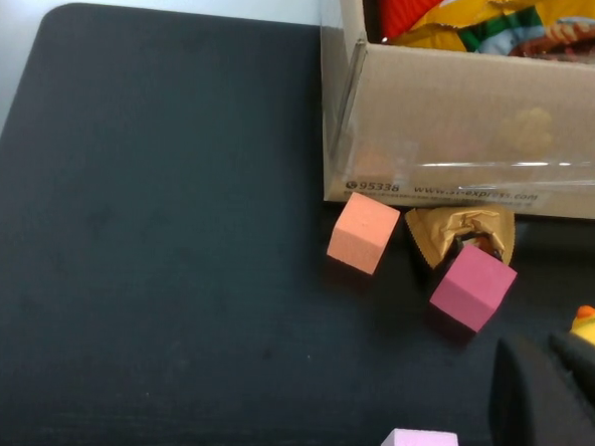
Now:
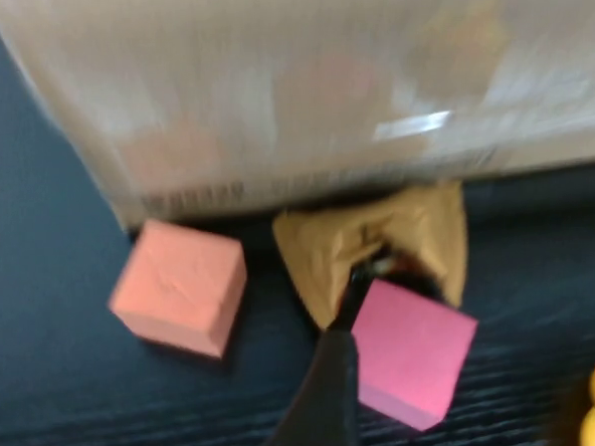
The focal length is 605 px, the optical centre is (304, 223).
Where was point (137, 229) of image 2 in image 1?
[332, 203]
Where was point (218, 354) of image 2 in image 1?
[374, 268]
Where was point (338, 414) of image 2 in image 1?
on the gripper
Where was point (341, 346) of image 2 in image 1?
on the gripper
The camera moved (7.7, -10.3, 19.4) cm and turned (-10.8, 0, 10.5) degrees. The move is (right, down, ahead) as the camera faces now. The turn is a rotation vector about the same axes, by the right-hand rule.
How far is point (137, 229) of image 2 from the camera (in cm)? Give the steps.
Same point in image 1: (332, 203)
Lens distortion: small
Corrected for the turn = (332, 203) rotated by (10.8, 0, -10.5) degrees = (318, 82)
Disparity in x = 318 - 137 = 181 px
Pixels from centre = 318 - 304 = 14 px
Depth = (focal length * move right - pixels from centre * move ahead) / disparity = (605 * 7.7 - 14 * 19.4) / 181 = (4658.5 - 271.6) / 181 = 4386.9 / 181 = 24.2 cm
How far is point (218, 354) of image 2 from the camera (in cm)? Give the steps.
Same point in image 1: (374, 268)
Lens distortion: small
Corrected for the turn = (374, 268) rotated by (10.8, 0, -10.5) degrees = (371, 141)
Disparity in y = 141 - 354 = -213 px
Pixels from centre = 141 - 223 = -82 px
Depth = (focal length * move down - pixels from centre * move ahead) / disparity = (605 * (-10.3) - (-82) * 19.4) / (-213) = (-6231.5 - (-1590.8)) / (-213) = -4640.7 / (-213) = 21.8 cm
